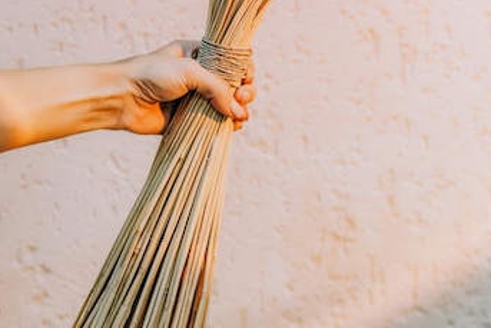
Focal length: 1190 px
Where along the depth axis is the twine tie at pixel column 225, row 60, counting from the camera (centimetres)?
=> The camera is 97.7 cm from the twine tie at pixel column 225, row 60.
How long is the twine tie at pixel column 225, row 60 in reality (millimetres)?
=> 44 mm end to end.
